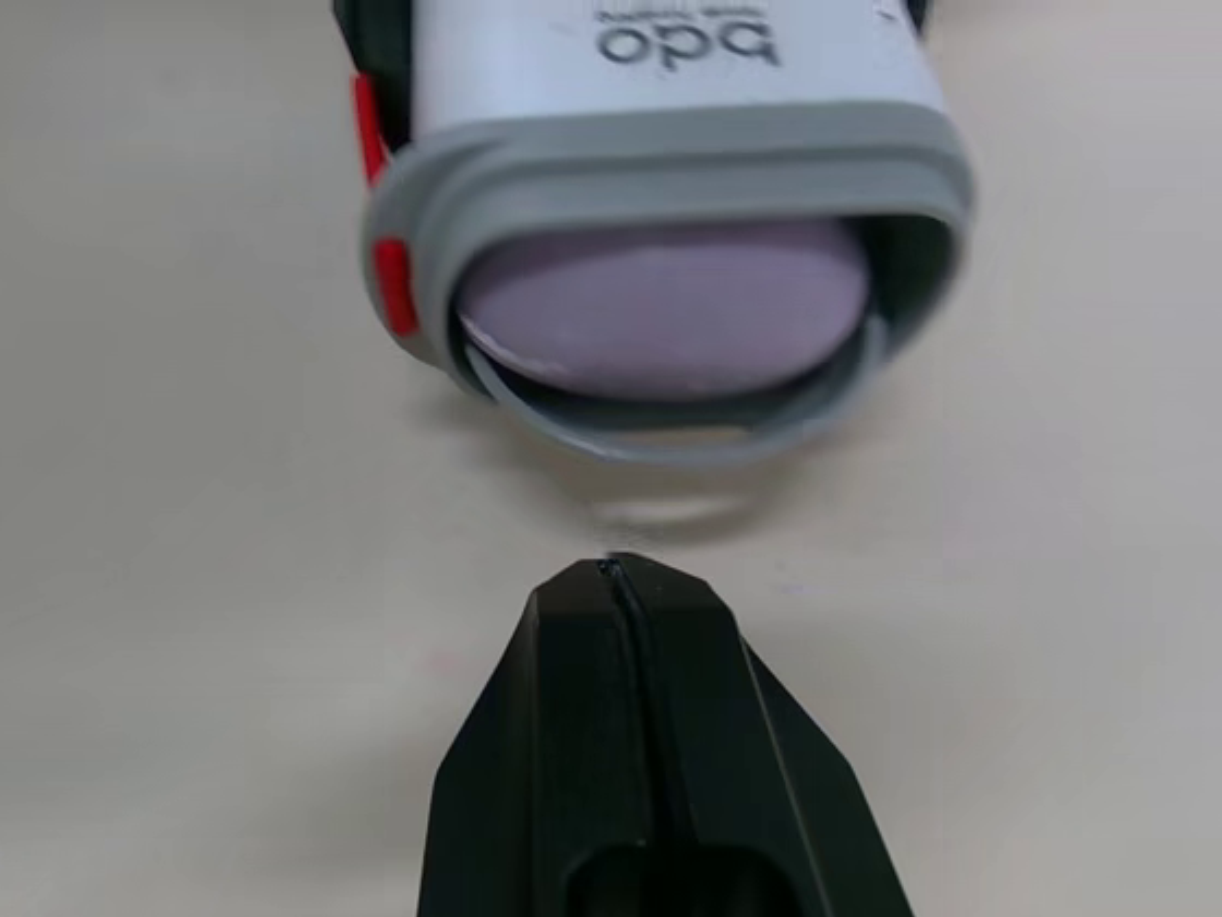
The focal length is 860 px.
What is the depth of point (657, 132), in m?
0.09
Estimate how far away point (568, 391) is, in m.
0.11
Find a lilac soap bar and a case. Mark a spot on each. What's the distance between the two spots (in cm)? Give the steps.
Lilac soap bar: at (664, 306), depth ≈ 9.8 cm
Case: at (664, 90), depth ≈ 9.4 cm
Gap across the image ≈ 2.3 cm
Depth gap = 9.8 - 9.4 = 0.4 cm
Distance = sqrt(gap across the image^2 + depth gap^2) = sqrt(2.3^2 + 0.4^2) = 2.3 cm
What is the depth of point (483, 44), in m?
0.10
